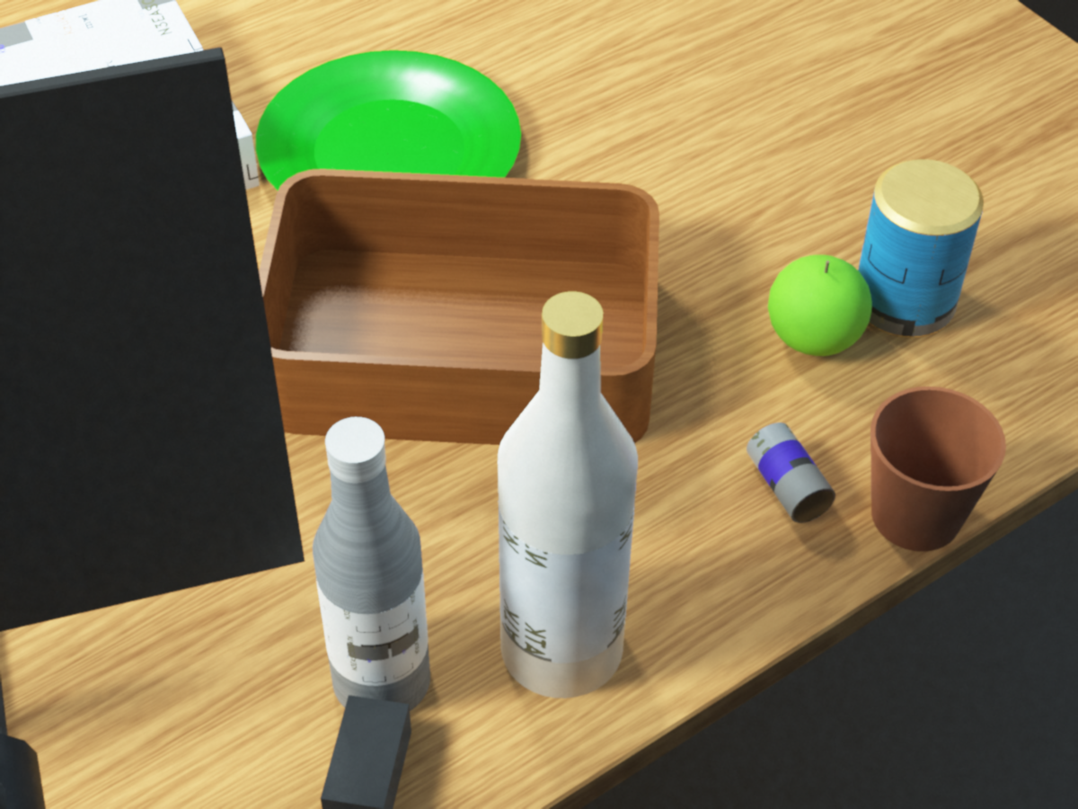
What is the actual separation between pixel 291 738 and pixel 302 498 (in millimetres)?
180

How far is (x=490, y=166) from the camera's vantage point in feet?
4.51

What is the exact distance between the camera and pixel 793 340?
124.2 centimetres

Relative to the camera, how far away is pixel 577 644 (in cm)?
104.5

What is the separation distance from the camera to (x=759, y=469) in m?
1.19

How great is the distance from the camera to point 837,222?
1.36m

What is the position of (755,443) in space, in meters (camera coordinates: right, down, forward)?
(0.143, 0.026, 1.186)

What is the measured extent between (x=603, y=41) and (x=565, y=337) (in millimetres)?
677

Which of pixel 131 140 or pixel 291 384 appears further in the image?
pixel 291 384

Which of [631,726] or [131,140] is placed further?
[631,726]

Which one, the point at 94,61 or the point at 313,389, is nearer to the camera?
the point at 313,389

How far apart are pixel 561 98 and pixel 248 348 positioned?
2.010ft

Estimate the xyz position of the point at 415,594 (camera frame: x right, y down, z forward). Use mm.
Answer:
(-69, 106, 1004)

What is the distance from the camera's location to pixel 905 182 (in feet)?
4.02

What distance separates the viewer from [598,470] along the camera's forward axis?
0.94 m

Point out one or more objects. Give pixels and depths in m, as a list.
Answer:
- bin [450, 297]: 1.301 m
- plate [389, 119]: 1.425 m

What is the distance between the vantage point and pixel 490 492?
1.19 meters

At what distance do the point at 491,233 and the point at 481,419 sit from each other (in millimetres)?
175
